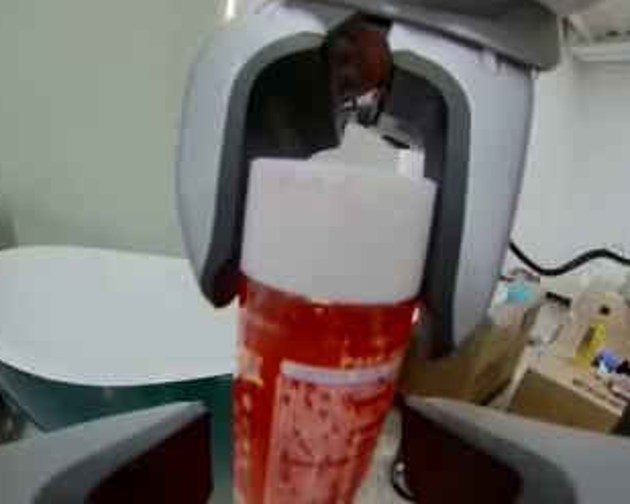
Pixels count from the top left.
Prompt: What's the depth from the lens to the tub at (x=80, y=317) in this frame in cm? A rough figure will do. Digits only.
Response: 72

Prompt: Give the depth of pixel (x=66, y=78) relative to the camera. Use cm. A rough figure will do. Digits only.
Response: 80

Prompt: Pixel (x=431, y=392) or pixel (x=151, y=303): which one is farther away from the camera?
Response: pixel (x=431, y=392)

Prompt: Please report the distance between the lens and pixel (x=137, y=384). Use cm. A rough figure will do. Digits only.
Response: 37

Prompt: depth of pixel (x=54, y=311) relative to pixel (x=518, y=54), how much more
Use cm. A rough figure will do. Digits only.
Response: 56

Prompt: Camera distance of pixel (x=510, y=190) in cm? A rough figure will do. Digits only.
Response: 10

